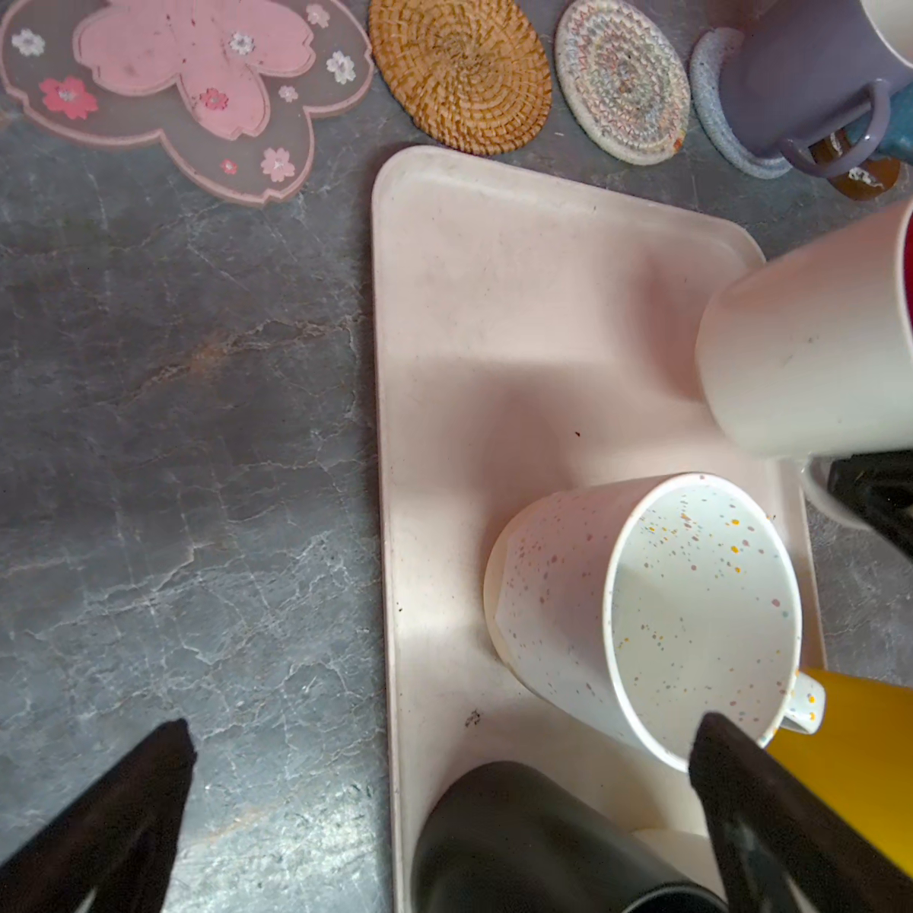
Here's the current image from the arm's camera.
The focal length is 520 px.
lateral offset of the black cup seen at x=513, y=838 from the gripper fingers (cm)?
right: 2.7 cm
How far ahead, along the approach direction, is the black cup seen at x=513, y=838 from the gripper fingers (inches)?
1.8 in
